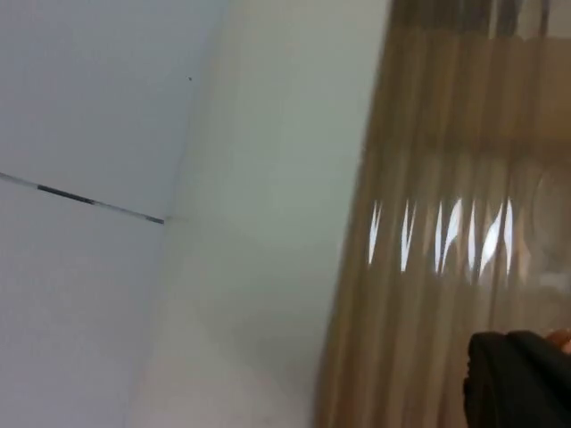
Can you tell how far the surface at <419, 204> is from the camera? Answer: Depth: 390mm.
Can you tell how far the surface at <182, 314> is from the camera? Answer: Depth: 460mm.
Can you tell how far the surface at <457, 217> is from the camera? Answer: Depth: 379mm.
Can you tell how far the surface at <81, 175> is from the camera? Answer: Depth: 351mm.
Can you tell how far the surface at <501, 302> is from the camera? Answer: Depth: 355mm.
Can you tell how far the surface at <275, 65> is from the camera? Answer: Depth: 475mm.
